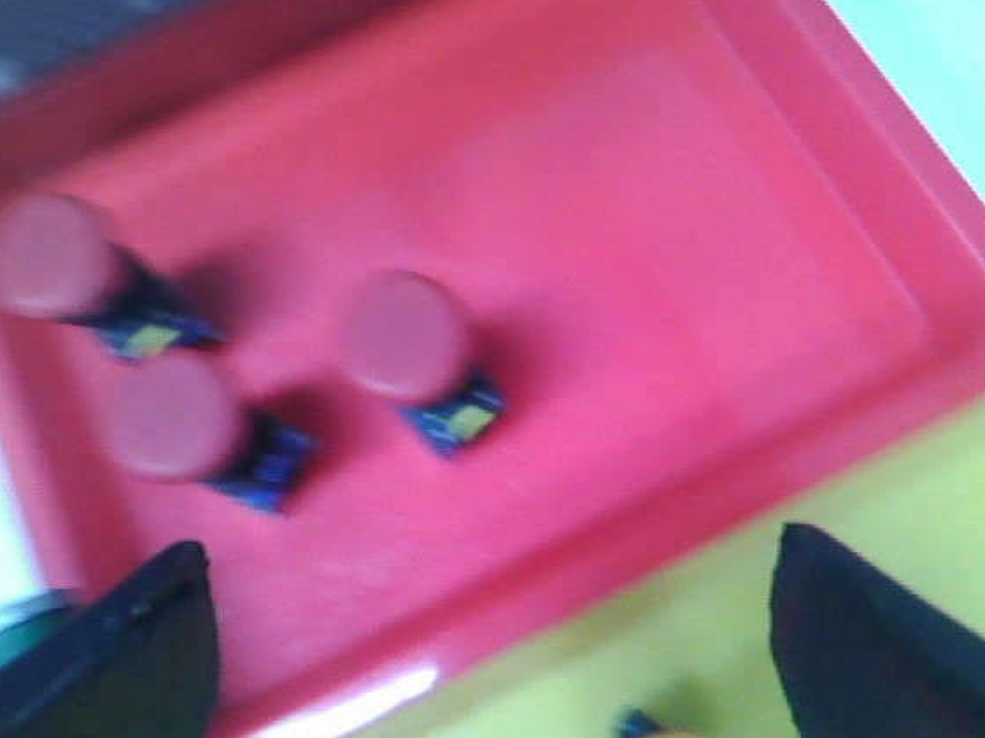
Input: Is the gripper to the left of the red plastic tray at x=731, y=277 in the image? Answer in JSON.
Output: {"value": true}
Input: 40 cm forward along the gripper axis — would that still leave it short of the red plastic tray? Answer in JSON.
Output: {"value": false}
